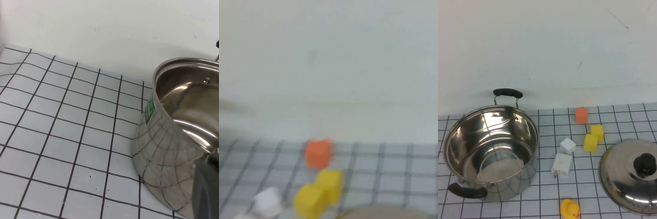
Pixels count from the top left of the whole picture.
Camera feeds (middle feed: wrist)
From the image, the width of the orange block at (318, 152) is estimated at 5.0 cm.
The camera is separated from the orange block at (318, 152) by 62.1 cm.
